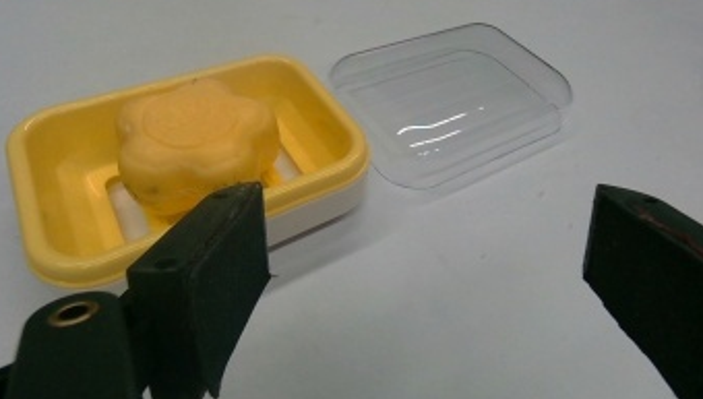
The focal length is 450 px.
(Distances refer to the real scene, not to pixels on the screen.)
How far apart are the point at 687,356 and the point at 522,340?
4.56 inches

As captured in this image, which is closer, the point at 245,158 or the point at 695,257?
the point at 695,257

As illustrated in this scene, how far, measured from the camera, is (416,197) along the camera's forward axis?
0.22 m

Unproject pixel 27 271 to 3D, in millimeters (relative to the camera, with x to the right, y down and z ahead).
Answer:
(-128, 29, 187)

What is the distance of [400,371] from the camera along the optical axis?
16.7 centimetres

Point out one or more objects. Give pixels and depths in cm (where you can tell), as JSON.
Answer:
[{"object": "yellow soap dish", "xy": [69, 158], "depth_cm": 20.3}, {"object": "clear plastic lid", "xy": [451, 100]}, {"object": "orange flower-shaped soap", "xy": [195, 141], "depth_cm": 17.3}]

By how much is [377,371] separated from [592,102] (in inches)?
8.91

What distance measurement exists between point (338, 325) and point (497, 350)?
0.207 feet

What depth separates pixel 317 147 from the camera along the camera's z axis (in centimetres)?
21.9

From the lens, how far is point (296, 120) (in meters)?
0.23

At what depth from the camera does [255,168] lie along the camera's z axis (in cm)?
18.1

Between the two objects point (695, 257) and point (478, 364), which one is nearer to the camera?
point (695, 257)

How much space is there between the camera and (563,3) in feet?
1.22

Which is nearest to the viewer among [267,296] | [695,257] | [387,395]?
[695,257]

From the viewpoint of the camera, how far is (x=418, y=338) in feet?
0.58

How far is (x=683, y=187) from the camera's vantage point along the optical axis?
236mm

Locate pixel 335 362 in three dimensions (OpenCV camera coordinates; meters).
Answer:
(-0.005, 0.060, 0.169)

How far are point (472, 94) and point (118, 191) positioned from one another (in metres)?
0.20
